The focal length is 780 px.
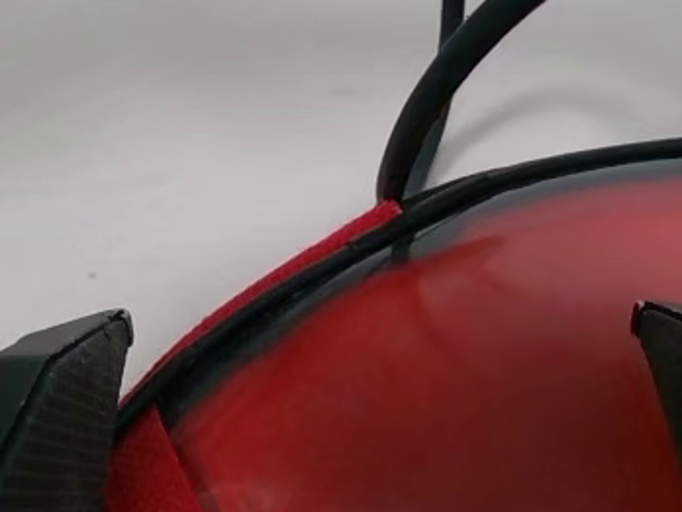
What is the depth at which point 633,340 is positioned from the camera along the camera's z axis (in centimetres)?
11.0

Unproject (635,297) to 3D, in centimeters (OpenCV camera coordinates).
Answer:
(4.3, 0.6, 11.5)

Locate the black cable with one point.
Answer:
(469, 51)

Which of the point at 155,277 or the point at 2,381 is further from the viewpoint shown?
the point at 155,277

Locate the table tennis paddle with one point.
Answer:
(528,446)

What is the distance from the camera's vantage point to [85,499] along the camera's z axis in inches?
3.06

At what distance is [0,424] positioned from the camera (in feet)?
0.218

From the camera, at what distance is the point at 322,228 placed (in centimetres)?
13.1

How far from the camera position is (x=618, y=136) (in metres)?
0.152

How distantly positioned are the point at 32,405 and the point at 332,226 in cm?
6.9

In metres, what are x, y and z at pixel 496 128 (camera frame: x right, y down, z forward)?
(0.030, -0.025, 0.153)

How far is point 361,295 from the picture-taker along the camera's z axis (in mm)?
117

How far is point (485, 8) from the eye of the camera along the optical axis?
111 mm

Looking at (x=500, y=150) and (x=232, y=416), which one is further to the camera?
(x=500, y=150)

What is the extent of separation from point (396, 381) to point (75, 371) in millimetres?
46

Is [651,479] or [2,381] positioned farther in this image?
[651,479]

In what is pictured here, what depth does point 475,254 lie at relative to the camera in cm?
12.2
